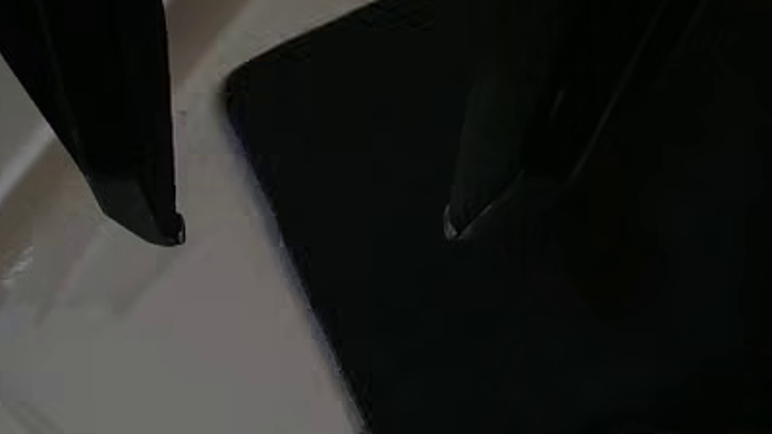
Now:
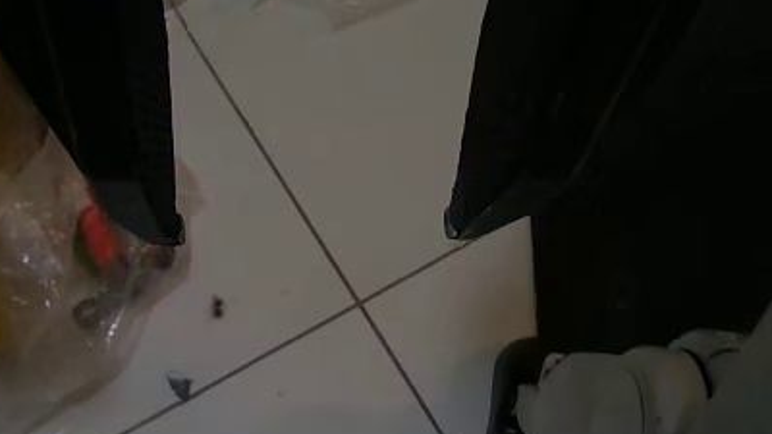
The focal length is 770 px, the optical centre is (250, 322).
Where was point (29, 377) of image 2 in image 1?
out of view
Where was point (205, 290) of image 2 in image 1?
out of view
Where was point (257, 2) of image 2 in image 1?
[39, 322]
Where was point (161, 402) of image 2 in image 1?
out of view
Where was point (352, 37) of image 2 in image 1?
[138, 320]
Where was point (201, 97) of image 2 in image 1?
out of view
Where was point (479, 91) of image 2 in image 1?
on the gripper
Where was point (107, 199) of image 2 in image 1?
on the gripper
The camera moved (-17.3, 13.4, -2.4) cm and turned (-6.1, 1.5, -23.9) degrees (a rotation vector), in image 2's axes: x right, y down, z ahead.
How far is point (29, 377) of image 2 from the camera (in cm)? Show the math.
In image 1: out of view, so can't triangulate
Estimated depth ≈ 54.6 cm
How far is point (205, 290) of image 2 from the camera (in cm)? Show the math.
In image 1: out of view, so can't triangulate
Estimated depth ≈ 61.1 cm
